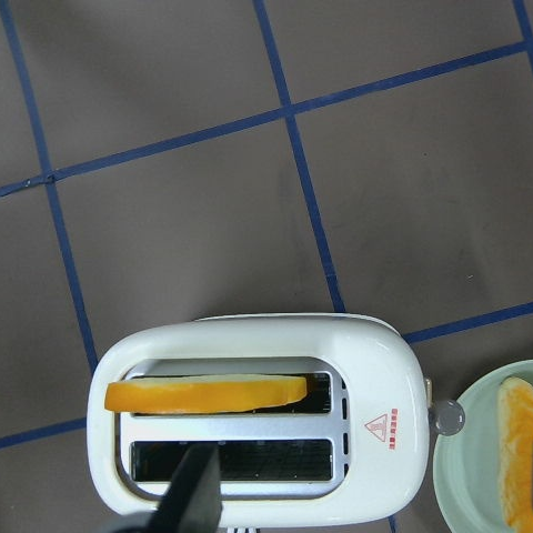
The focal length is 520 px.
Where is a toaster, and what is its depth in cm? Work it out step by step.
Pixel: (335, 458)
Edges: (87, 420), (428, 420)
Span in the image = 428 − 87 = 341 px
Physical span ≈ 22.0 cm
Depth = focal length × physical span ÷ span in the image = 520 × 22.0 ÷ 341 = 33.5 cm
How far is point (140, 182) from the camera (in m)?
0.500
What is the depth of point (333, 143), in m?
0.492
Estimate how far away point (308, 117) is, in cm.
49.3
